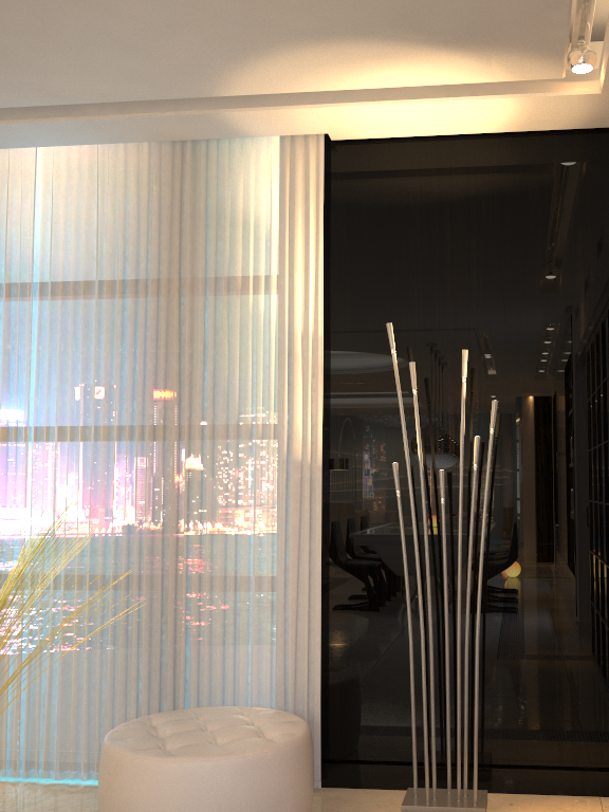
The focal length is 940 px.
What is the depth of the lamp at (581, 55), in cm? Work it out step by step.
Opposite edges: (583, 39), (583, 75)
True size: about 12.9 cm
Apparent size = 75 - 39 = 36 px
Depth = focal length * true size / apparent size = 940 * 12.9 / 36 = 336.8 cm
